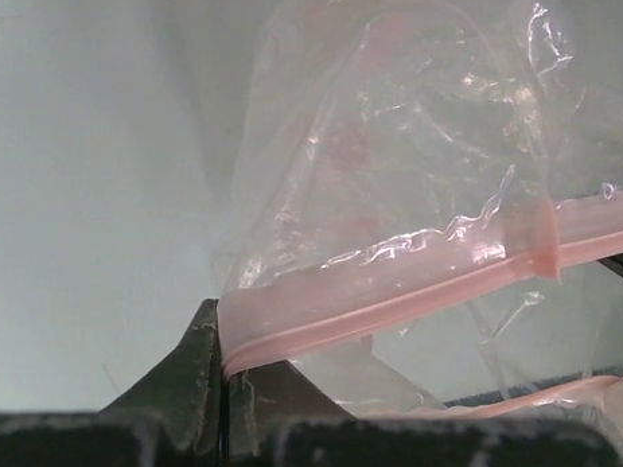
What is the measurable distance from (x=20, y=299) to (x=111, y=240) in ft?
0.230

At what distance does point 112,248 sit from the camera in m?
0.377

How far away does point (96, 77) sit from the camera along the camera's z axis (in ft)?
1.239

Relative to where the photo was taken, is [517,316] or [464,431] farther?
[517,316]

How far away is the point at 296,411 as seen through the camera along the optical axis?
0.084m

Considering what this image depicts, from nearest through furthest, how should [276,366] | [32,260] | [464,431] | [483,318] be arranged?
[464,431] → [276,366] → [32,260] → [483,318]

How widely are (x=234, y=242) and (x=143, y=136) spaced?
9.6cm

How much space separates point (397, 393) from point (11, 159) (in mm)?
316

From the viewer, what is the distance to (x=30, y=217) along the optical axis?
36.0cm

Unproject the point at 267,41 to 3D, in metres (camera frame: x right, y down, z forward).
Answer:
(-0.033, -0.137, 0.415)

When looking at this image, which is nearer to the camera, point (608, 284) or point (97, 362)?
point (97, 362)

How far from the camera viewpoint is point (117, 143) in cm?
38.0

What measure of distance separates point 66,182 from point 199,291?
116 millimetres

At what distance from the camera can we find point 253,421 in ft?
0.260

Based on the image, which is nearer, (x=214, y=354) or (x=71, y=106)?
(x=214, y=354)

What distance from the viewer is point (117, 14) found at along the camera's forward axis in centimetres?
38.4

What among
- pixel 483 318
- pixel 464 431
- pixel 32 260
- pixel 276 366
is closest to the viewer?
pixel 464 431

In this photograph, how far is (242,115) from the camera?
1.342 ft

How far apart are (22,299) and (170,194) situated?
12.0 cm

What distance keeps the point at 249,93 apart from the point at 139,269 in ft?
0.480

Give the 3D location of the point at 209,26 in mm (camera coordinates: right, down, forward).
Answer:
(-73, -146, 404)

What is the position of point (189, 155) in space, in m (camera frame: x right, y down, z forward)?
(-0.086, -0.054, 0.396)

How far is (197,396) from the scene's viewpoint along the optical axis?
0.086 meters
